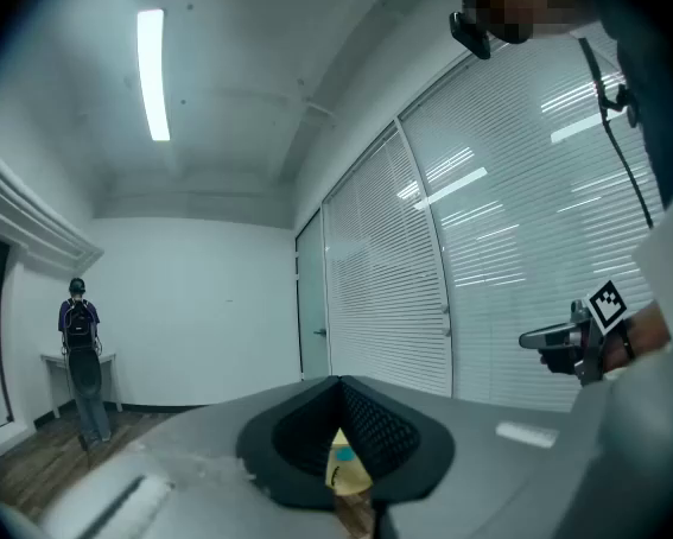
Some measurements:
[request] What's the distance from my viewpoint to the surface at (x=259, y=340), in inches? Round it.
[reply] 82
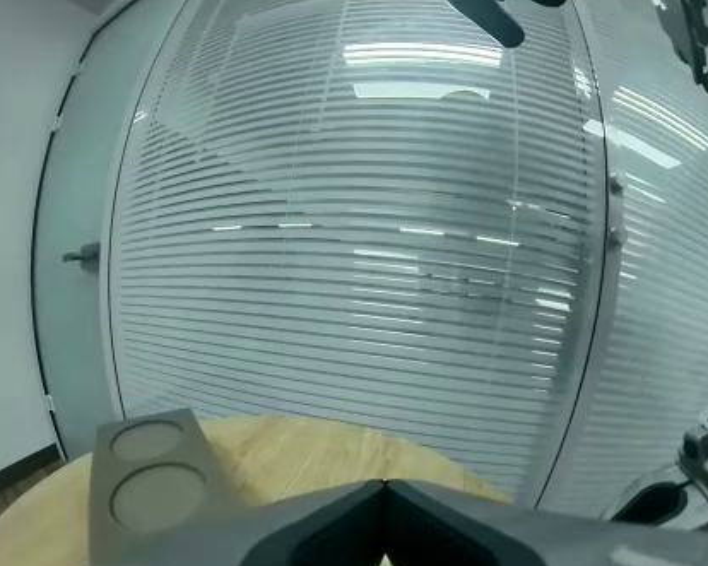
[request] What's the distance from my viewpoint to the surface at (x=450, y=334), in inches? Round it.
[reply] 15
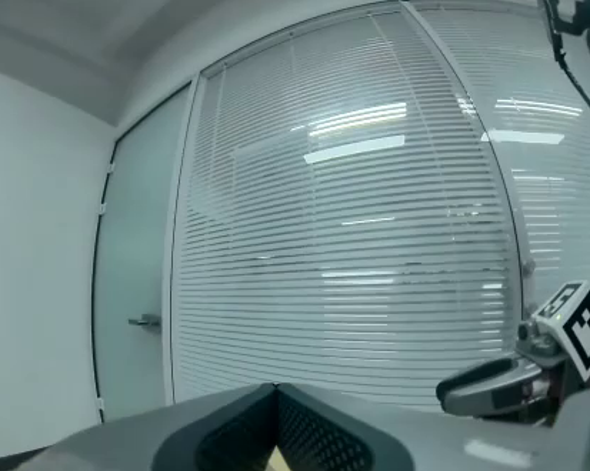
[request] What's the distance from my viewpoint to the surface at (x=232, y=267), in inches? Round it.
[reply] 26
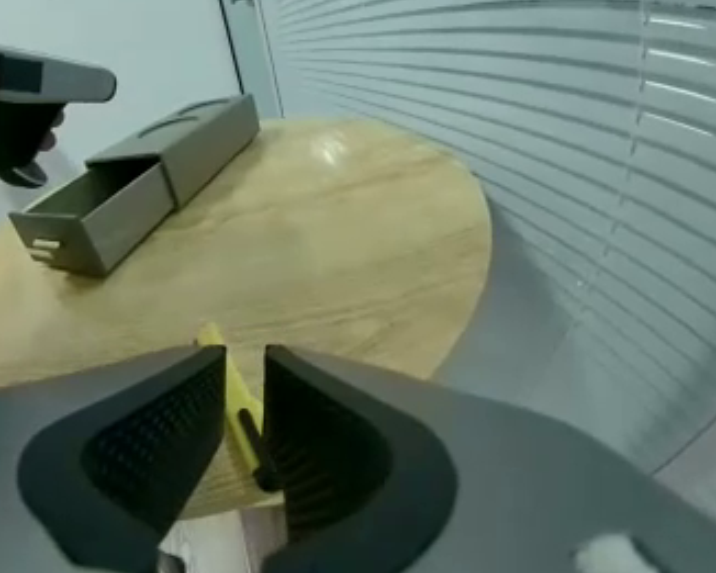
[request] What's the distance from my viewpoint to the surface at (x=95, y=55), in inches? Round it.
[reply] 43
